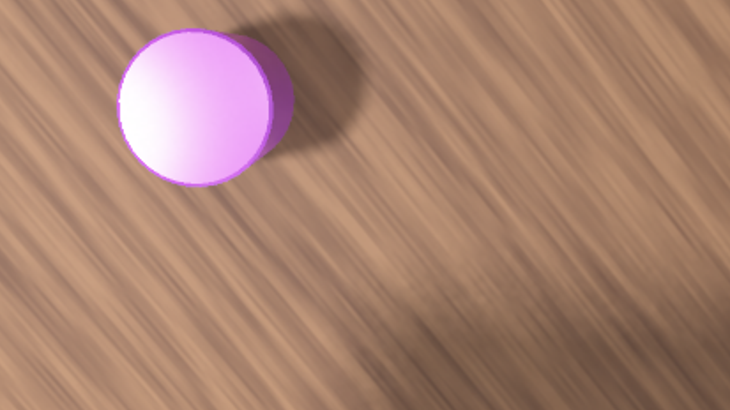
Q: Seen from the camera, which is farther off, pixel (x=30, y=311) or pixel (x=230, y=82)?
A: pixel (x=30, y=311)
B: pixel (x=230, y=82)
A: A
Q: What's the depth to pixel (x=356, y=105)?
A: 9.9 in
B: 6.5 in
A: A
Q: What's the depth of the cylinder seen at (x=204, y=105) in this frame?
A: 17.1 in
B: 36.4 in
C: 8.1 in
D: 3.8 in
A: C
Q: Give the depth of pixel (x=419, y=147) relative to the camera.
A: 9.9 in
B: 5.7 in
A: A
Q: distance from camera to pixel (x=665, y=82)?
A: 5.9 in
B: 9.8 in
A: B
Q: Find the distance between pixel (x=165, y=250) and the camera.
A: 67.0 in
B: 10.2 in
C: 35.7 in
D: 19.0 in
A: B
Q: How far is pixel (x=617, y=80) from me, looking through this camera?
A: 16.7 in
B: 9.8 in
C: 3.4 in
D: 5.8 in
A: B
